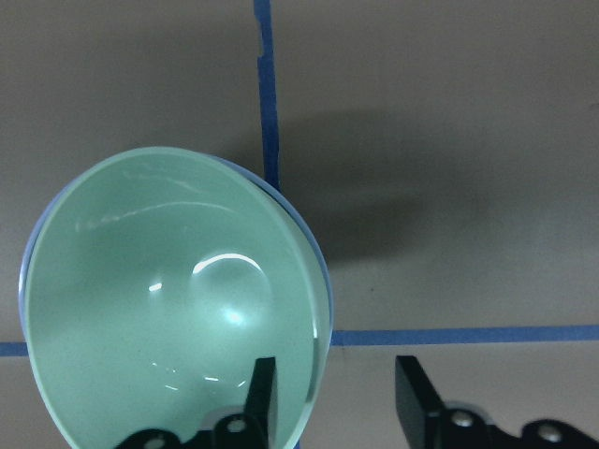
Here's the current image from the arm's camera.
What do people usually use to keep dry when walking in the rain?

An umbrella or raincoat

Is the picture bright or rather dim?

Rather dim

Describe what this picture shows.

A pale green bowl, with a bluish rim showing behind it, sits on a greyish surface marked with strips of tape, with black gripper fingers at the bottom of the view.

From where this photo was taken, how far away is the green bowl near [168, 298]?

About 260 mm.

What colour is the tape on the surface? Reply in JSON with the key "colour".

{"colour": "blue"}

Say the depth of point [7, 134].

It's about 272 mm away.

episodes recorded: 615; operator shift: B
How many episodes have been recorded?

615 episodes have been recorded.

point [401, 217] vs point [156, 407], which is further away

Point [401, 217] is the more distant one.

